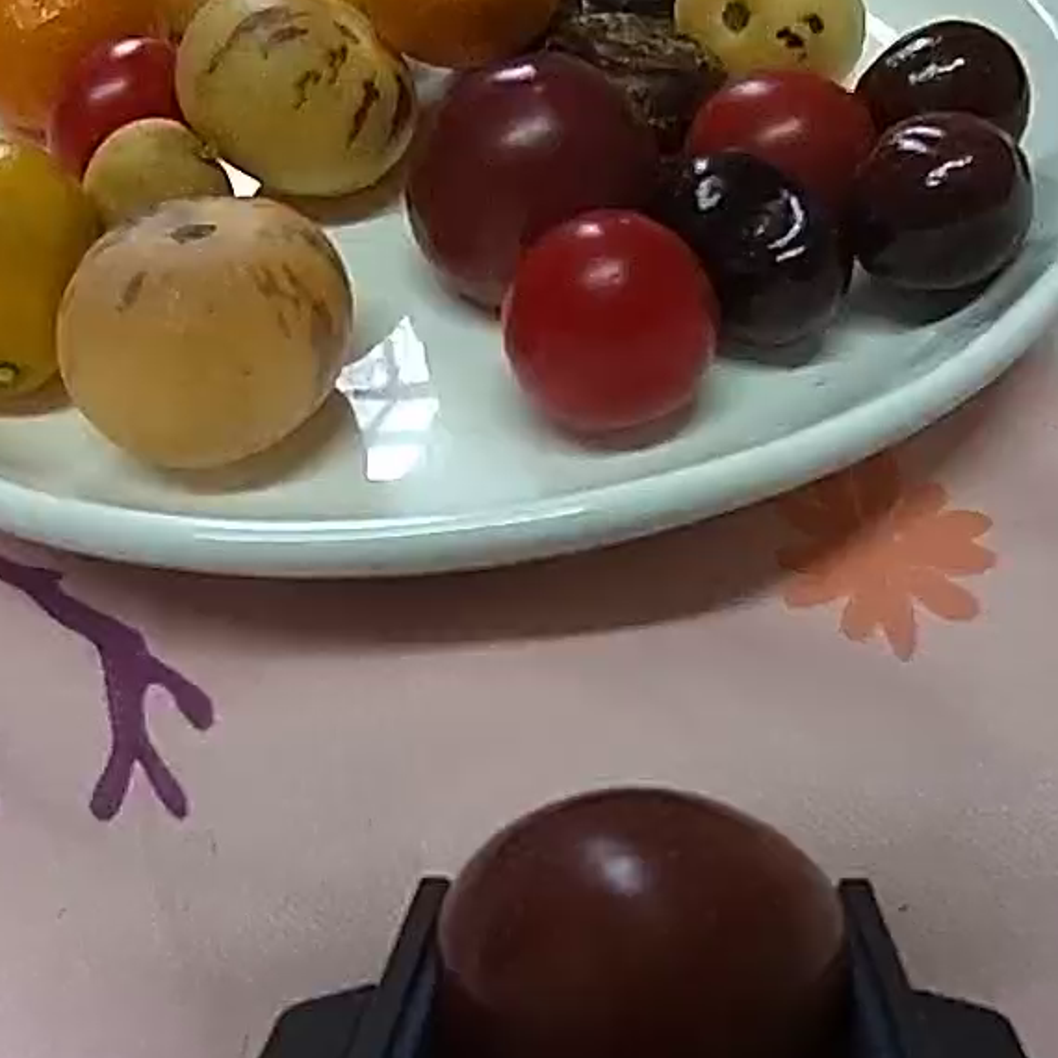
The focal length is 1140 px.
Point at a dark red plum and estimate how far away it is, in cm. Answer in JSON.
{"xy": [641, 990], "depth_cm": 9.3}
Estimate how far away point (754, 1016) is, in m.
0.096
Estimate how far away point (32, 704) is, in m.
0.142
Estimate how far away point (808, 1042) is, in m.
0.099
